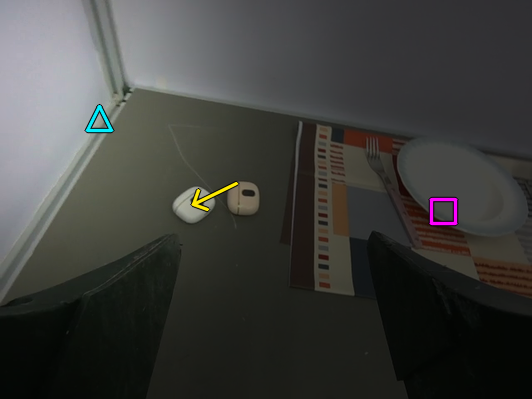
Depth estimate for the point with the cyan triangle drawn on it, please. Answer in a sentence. It's about 56.8 centimetres away.
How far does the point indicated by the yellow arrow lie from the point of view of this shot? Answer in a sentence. Its depth is about 43.2 centimetres.
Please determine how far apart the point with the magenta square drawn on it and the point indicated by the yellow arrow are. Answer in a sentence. It's about 36.3 centimetres.
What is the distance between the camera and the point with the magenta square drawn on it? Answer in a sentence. That's 48.2 centimetres.
